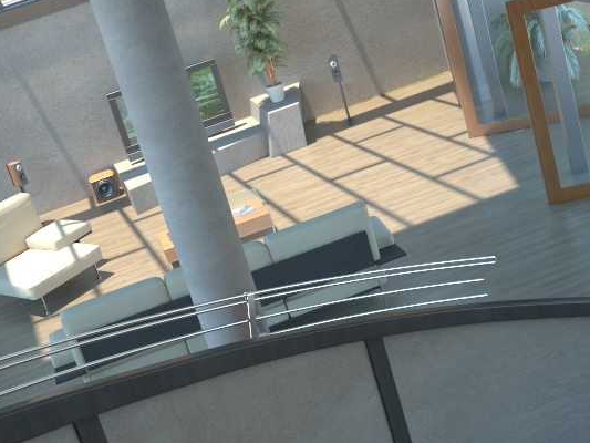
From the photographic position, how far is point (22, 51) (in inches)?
516

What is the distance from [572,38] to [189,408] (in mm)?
6580

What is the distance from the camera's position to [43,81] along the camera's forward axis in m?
13.3

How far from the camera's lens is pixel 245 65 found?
45.8 ft

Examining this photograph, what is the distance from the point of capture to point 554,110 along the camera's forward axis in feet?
29.7

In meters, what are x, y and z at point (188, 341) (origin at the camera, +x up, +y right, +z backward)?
(-0.98, -0.87, -8.04)

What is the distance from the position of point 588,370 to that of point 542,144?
4116mm

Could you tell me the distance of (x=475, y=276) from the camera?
8486 mm

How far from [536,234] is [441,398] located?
4457mm

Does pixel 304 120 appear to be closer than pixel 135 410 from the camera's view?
No

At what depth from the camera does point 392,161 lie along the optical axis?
1178cm

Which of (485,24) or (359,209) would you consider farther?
(485,24)

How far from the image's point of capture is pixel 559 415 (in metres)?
5.37

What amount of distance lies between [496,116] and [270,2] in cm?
352

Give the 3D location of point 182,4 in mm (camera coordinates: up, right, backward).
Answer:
(3019, -1573, -13483)

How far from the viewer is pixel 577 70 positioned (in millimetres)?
8890

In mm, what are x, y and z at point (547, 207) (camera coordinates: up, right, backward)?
(137, 2350, -9373)

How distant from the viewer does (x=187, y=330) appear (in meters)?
7.93

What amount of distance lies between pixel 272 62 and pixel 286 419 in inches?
420

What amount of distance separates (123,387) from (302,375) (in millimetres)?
1225

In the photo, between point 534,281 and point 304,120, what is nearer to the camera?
point 534,281

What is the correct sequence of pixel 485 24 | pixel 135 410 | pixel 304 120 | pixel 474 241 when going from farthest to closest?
1. pixel 304 120
2. pixel 485 24
3. pixel 474 241
4. pixel 135 410

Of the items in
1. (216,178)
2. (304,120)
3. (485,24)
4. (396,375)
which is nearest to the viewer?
(396,375)
